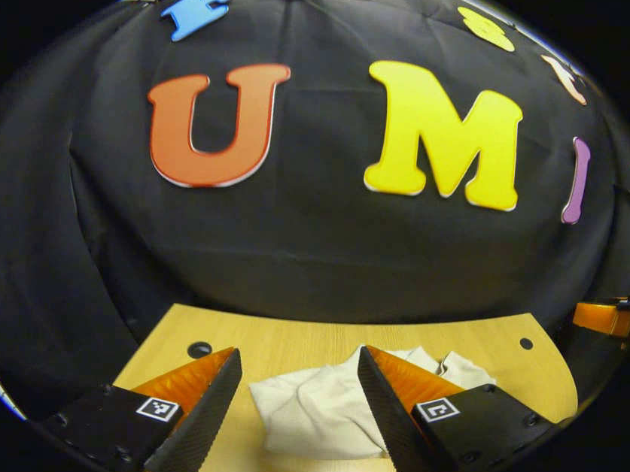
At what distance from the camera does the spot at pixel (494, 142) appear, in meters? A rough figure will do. 0.32 meters.
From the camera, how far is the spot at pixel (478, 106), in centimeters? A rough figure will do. 30 centimeters.
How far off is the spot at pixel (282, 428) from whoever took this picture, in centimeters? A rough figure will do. 24 centimeters.
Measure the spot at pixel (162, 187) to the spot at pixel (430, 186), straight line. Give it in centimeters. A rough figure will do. 48 centimeters.
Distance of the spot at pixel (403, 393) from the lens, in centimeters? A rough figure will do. 9 centimeters.
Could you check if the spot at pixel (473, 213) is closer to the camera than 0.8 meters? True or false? True.
